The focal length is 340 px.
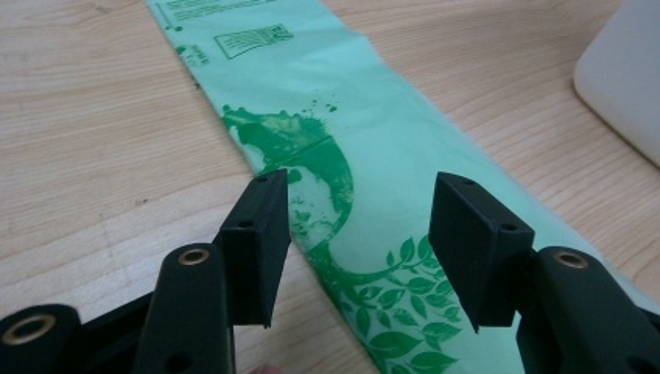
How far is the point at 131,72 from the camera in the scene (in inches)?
6.89

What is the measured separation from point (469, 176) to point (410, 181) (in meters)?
0.030

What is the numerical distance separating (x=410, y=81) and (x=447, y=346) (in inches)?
5.45

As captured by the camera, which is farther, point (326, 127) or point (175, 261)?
point (326, 127)

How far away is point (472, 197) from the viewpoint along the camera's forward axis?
86 millimetres

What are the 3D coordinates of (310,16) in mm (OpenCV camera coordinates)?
(-12, -110, 216)

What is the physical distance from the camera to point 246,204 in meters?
0.082

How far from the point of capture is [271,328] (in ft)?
0.385

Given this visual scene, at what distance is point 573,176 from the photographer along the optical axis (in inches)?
6.63

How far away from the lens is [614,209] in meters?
0.160

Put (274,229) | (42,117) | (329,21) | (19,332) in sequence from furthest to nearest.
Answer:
1. (329,21)
2. (42,117)
3. (274,229)
4. (19,332)

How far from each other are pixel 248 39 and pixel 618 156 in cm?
21.5

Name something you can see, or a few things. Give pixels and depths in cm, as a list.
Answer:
- bag [343,178]: 15.1 cm

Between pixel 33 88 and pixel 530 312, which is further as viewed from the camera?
pixel 33 88

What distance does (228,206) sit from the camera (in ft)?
0.461

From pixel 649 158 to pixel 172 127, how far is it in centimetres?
24.6

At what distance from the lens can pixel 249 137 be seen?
157 millimetres

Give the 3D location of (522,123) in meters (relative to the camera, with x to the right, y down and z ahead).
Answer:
(0.107, -0.035, 0.185)
